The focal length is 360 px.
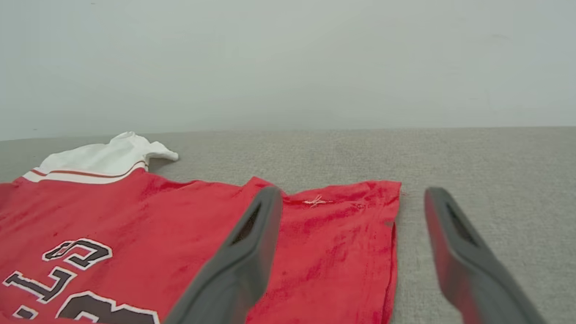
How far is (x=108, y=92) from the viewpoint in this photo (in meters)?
0.75

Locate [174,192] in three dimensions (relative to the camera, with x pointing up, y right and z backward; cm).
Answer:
(-2.9, -10.6, -36.0)

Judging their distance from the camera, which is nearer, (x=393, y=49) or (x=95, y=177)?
(x=95, y=177)

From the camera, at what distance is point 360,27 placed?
55.9cm

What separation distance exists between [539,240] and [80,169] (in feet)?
1.51

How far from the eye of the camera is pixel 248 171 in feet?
1.30

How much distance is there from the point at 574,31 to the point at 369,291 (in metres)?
0.53

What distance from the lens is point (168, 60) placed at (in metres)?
0.68

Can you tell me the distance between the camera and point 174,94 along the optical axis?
2.331ft

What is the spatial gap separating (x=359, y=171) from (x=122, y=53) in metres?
0.53

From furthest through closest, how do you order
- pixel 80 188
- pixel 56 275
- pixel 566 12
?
1. pixel 566 12
2. pixel 80 188
3. pixel 56 275

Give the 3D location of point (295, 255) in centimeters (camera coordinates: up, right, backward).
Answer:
(-6.9, 0.6, -26.7)

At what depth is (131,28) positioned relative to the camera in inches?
26.16

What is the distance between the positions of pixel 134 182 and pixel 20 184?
152 mm

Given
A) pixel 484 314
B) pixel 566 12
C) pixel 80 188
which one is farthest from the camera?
pixel 566 12

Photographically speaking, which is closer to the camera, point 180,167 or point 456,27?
point 180,167

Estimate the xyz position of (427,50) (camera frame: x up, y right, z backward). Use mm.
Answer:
(178, 221, -548)

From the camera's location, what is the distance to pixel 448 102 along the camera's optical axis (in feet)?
1.90

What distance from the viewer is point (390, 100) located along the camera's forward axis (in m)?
0.60

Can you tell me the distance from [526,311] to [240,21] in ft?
2.01

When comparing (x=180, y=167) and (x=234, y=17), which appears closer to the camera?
(x=180, y=167)

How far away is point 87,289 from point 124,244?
44 millimetres

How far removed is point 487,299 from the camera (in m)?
0.07
